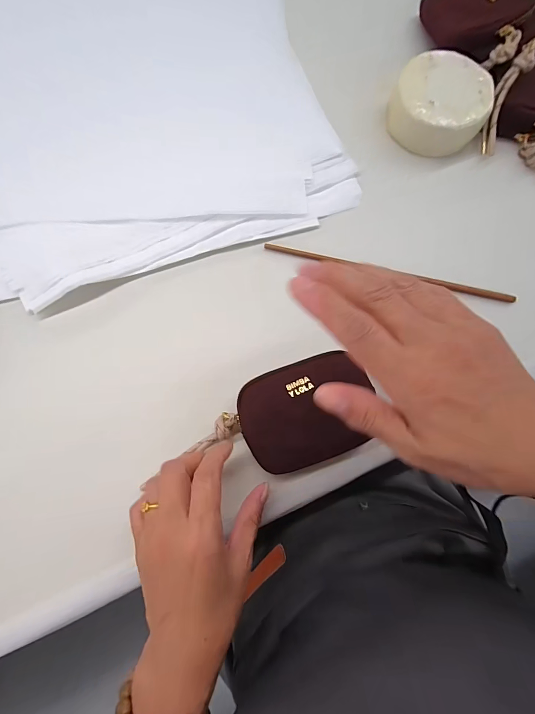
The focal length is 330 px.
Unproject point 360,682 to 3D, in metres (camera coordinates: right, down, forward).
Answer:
(0.047, 0.163, 0.163)

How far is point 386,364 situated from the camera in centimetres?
15.3

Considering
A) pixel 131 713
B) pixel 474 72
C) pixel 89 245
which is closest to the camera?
pixel 131 713

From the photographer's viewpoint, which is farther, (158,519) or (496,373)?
(158,519)

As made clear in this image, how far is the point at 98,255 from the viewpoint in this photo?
0.985ft

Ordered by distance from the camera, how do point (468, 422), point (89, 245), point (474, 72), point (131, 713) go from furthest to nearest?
point (474, 72)
point (89, 245)
point (131, 713)
point (468, 422)

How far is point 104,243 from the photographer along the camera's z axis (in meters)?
0.302

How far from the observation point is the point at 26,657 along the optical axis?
1039 mm

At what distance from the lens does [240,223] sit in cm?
32.7

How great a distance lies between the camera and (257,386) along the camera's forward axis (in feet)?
0.917

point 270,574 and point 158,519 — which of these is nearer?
point 158,519

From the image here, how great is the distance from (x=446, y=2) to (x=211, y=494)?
55.8 cm

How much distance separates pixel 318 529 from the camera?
1.049 feet

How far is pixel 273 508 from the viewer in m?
0.283

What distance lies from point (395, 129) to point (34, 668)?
5.511ft

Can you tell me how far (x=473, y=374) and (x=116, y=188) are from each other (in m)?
0.551

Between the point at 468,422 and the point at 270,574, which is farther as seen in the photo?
the point at 270,574

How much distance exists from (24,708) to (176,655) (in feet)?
4.602

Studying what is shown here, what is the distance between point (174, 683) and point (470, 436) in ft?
0.724

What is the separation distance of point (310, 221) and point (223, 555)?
0.986 ft

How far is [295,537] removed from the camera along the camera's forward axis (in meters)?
0.327

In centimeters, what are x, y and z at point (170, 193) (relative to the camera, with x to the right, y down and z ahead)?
(-16.3, -27.4, 54.5)

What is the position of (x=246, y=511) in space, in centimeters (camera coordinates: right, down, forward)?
(-1.6, 11.6, 24.4)
